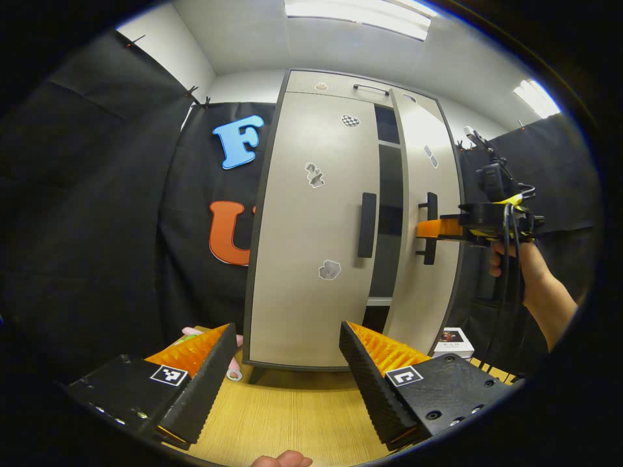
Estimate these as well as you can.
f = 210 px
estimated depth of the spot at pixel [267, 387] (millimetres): 388
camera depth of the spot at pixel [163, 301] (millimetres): 726
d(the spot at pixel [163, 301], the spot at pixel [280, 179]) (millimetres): 842
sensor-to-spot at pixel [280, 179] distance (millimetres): 402
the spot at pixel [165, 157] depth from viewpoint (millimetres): 648
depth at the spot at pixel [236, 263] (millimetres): 805
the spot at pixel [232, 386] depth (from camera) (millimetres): 361
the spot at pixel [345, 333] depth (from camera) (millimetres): 134
